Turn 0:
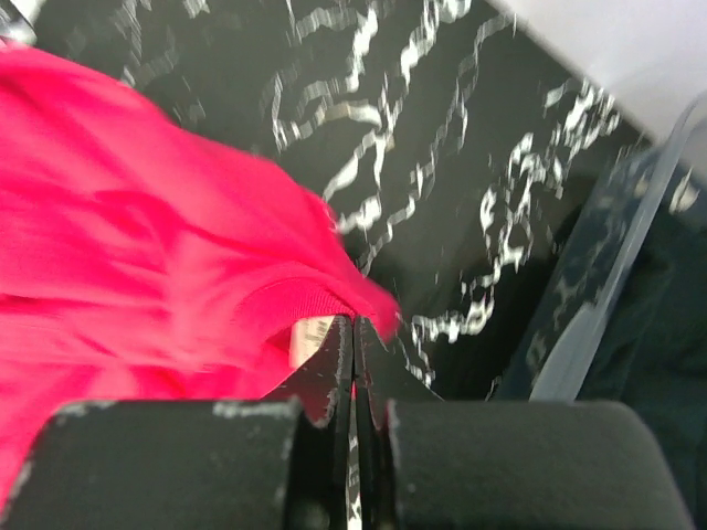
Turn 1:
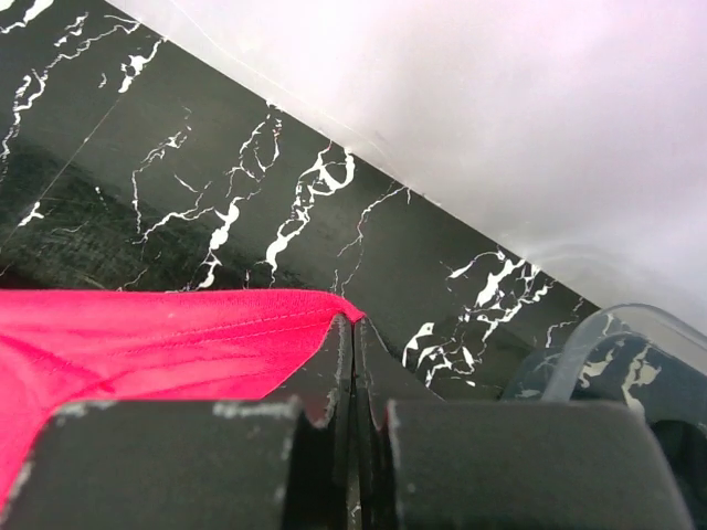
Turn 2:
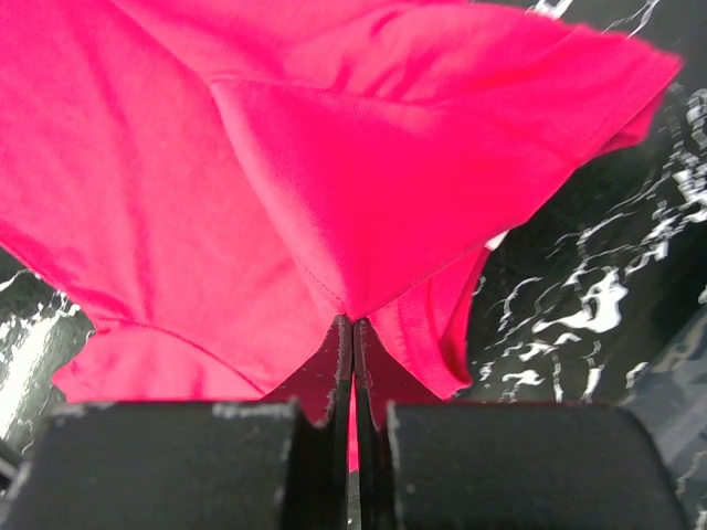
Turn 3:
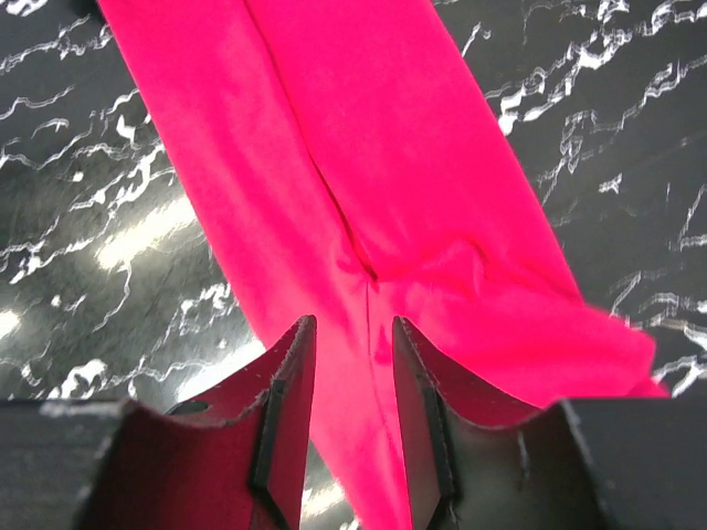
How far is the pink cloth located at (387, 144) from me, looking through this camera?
282 millimetres.
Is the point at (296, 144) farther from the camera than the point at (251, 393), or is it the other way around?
The point at (296, 144).
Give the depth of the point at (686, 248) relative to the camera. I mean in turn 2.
247 millimetres.
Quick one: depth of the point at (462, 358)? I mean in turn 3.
277 millimetres.
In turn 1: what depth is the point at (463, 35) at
158 millimetres.
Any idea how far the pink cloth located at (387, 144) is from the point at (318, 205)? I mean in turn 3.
60 millimetres.
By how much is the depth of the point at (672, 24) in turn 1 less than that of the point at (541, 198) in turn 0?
201 millimetres.
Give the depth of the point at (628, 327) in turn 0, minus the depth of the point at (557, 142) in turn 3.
-50 millimetres.
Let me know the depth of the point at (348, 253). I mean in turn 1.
270 millimetres.
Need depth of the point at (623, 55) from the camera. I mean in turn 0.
300 millimetres.
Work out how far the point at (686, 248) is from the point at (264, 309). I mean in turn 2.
260 millimetres.
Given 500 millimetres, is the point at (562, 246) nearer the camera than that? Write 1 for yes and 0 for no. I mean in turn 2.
1
